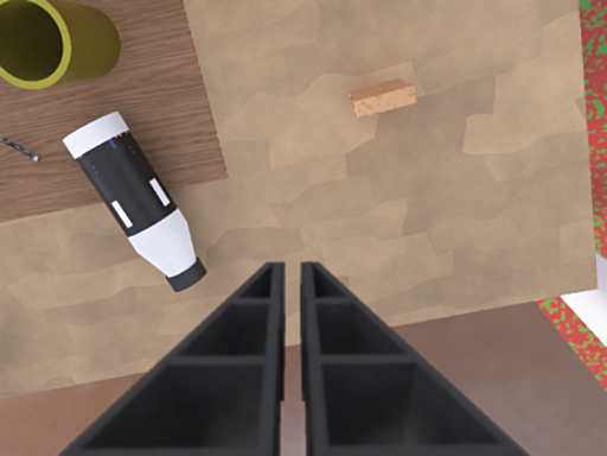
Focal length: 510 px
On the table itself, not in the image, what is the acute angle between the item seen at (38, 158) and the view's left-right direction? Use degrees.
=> 29
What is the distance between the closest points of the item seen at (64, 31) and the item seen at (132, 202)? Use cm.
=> 3
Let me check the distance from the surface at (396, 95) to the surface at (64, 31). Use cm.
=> 20
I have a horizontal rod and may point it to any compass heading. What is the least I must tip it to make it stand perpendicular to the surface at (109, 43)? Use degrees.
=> 2
